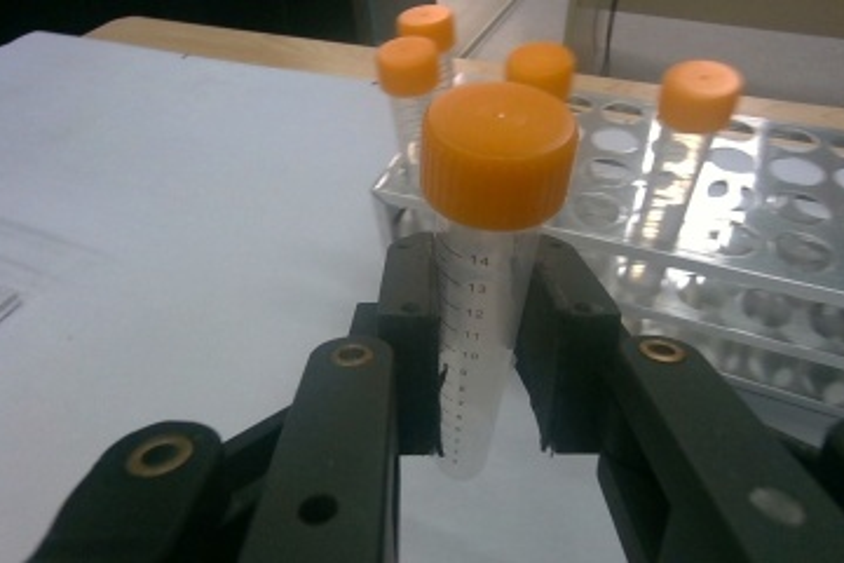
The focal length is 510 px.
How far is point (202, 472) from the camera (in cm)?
5.4
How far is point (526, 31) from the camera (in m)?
2.092
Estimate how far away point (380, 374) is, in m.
0.067
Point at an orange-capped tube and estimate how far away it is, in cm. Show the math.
Position in the image: (538, 62)
Opposite edges: (511, 54), (571, 75)
Size in pixels = sqrt((571 - 511)^2 + (75 - 54)^2) = 64 px
Physical size: about 1.9 cm
Depth = focal length * physical size / size in pixels = 510 * 1.9 / 64 = 15.1 cm
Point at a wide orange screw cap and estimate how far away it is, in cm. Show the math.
Position in the image: (409, 52)
Opposite edges: (376, 68), (437, 68)
Size in pixels = 437 - 376 = 61 px
Physical size: about 2.0 cm
Depth = focal length * physical size / size in pixels = 510 * 2.0 / 61 = 16.7 cm
